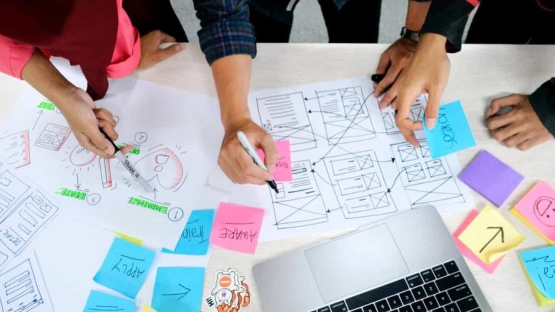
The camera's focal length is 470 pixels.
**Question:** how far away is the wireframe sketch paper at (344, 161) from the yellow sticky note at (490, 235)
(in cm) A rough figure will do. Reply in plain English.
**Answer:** From the yellow sticky note at (490, 235) to the wireframe sketch paper at (344, 161) it is 25 centimetres.

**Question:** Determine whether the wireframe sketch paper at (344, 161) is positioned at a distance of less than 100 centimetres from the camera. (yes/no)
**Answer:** yes

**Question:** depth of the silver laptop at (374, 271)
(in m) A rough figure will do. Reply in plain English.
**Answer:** The camera sees the silver laptop at (374, 271) at a depth of 0.68 metres.

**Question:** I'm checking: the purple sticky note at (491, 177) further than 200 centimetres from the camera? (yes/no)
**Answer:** no

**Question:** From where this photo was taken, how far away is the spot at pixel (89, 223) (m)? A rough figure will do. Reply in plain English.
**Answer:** The spot at pixel (89, 223) is at a depth of 0.73 metres.

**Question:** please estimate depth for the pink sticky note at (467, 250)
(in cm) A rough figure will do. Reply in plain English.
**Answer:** Measured from the camera, the pink sticky note at (467, 250) is 70 centimetres away.

